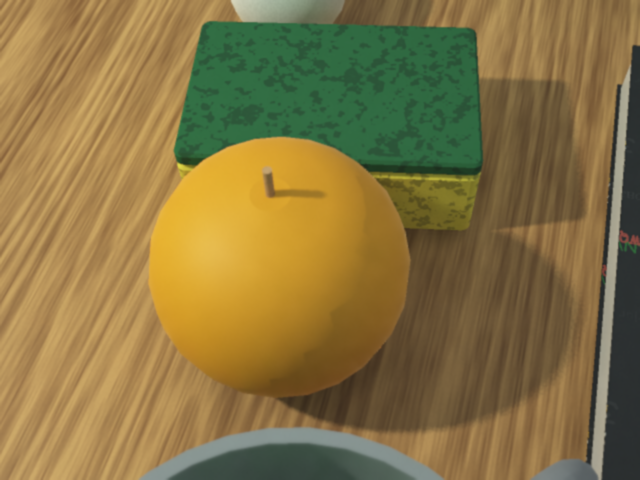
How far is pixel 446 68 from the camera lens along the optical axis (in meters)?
0.283

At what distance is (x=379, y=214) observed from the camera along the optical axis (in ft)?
0.724

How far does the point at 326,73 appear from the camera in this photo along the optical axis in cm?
28.3

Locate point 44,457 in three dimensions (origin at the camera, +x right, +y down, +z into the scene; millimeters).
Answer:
(-86, 68, 248)

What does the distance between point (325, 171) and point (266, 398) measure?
0.268 feet

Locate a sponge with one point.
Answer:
(347, 104)

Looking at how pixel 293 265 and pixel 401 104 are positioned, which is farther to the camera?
pixel 401 104

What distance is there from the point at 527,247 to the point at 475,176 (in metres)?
0.039

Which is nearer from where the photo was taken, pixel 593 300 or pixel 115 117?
pixel 593 300

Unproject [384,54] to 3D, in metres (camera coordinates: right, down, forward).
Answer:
(0.023, -0.067, 0.288)

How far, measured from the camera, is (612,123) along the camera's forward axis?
31.7 cm

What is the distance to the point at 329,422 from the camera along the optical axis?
25.1cm

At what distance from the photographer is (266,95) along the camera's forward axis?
0.912ft

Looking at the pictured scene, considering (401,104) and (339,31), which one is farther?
(339,31)

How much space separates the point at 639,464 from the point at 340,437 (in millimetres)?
112

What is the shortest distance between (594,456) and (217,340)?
0.391 feet

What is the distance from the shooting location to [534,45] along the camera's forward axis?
1.125 ft

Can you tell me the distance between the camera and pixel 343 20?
1.167 ft
